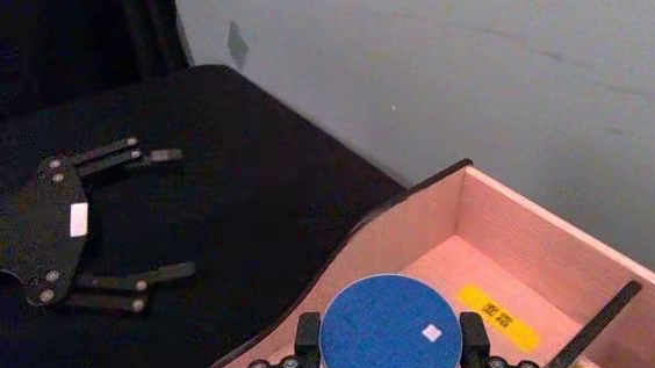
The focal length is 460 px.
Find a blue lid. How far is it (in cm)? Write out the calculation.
Position in the image: (390, 336)
Edge pixels: (321, 340), (460, 340)
Span in pixels = 460 - 321 = 139 px
Physical span: about 4.6 cm
Depth = focal length * physical span / span in pixels = 460 * 4.6 / 139 = 15.2 cm
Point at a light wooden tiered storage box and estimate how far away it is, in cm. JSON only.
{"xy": [462, 232], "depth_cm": 29.5}
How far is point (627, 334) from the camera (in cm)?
22.4
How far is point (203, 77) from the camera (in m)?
0.696
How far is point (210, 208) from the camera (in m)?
0.456
